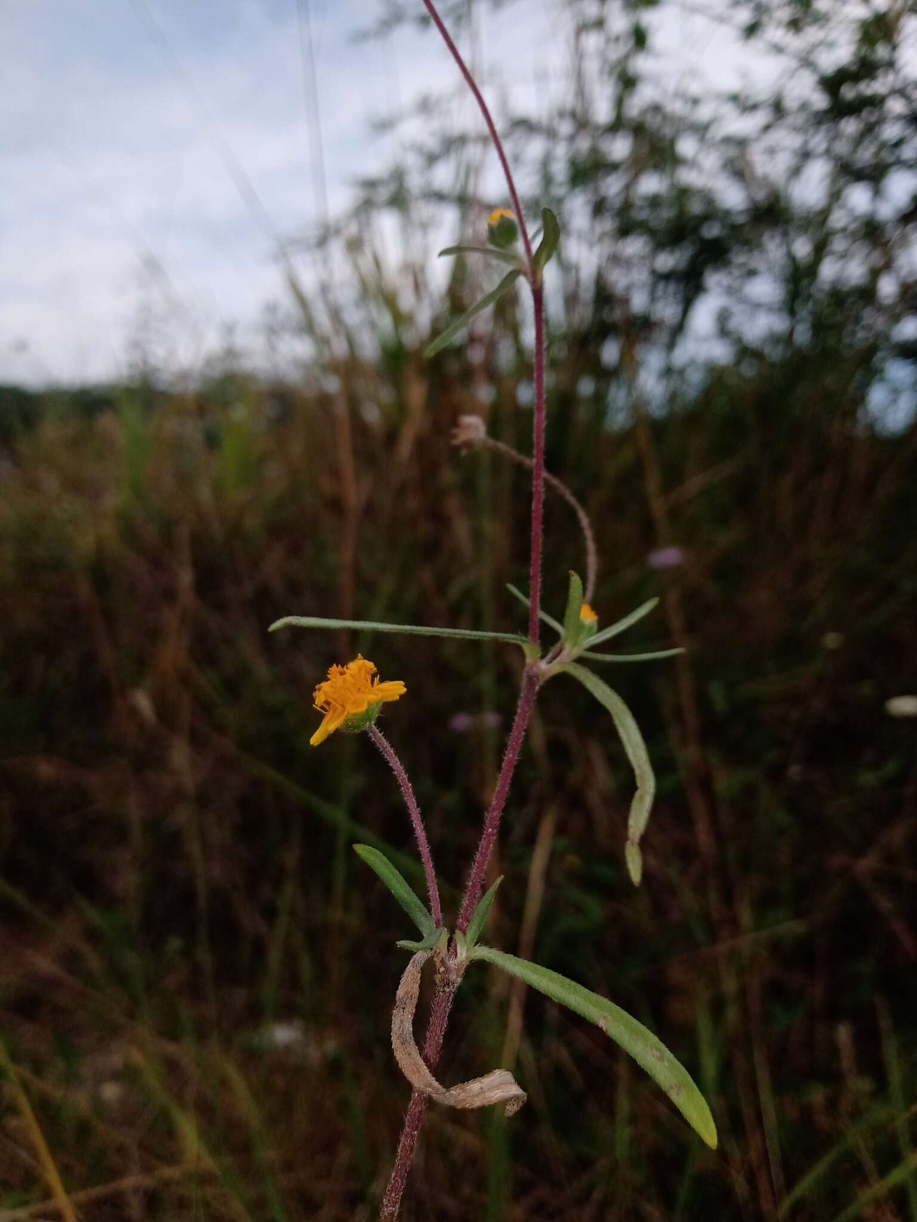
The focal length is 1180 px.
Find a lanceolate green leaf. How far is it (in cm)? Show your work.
Pixel: (395, 627)
Endpoints: (277, 620), (529, 642)
Size in the image = sqrt((529 - 277)^2 + (642 - 620)^2) = 253 px
Actual size ≈ 2.7 cm
Distance from the camera = focal length * actual size / size in the image = 1180 * 2.7 / 253 = 12.6 cm
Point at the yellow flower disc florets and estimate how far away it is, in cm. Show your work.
Pixel: (351, 697)
Endpoints: (310, 740), (400, 679)
Size in the image = sqrt((400 - 310)^2 + (740 - 679)^2) = 109 px
Actual size ≈ 1.3 cm
Distance from the camera = focal length * actual size / size in the image = 1180 * 1.3 / 109 = 14.1 cm
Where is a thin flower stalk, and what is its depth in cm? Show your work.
Pixel: (415, 817)
Endpoints: (375, 726), (442, 922)
Size in the image = sqrt((442 - 375)^2 + (922 - 726)^2) = 207 px
Actual size ≈ 2.4 cm
Distance from the camera = focal length * actual size / size in the image = 1180 * 2.4 / 207 = 13.7 cm
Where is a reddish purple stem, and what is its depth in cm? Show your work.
Pixel: (538, 468)
Endpoints: (536, 642), (538, 283)
Size in the image = sqrt((538 - 536)^2 + (642 - 283)^2) = 359 px
Actual size ≈ 4.3 cm
Distance from the camera = focal length * actual size / size in the image = 1180 * 4.3 / 359 = 14.1 cm
